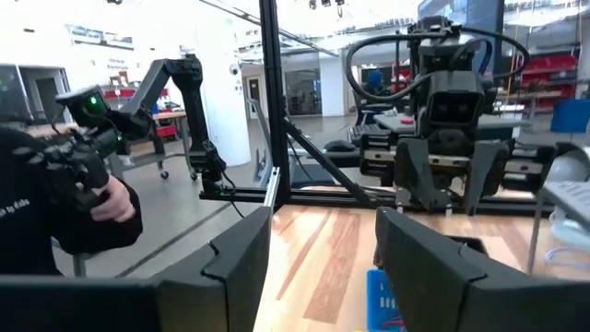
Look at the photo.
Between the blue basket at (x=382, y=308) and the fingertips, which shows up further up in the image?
The fingertips.
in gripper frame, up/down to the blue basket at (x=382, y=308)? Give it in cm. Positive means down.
22.3
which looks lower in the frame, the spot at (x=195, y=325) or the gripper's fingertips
The spot at (x=195, y=325).
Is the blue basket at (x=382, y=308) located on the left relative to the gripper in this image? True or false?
False.
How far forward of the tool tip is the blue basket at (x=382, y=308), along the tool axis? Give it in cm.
17.4
